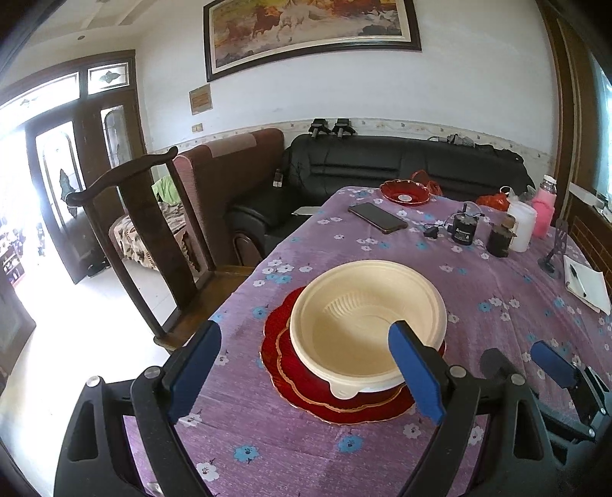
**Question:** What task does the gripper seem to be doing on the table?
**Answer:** It seems to be picking up or setting down a cream-coloured bowl on a red plate.

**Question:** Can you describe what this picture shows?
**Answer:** A gripper with blue-padded fingers reaches over a table with a purple floral cloth, where a cream bowl sits on red plates among other household items, in a living room with sofas, a wooden chair and a large framed picture on the wall.

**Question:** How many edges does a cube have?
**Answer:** A cube has twelve edges.

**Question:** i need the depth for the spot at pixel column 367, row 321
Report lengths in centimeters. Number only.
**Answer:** 25.0

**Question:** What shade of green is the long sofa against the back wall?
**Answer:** The long sofa against the back wall is black, not green.

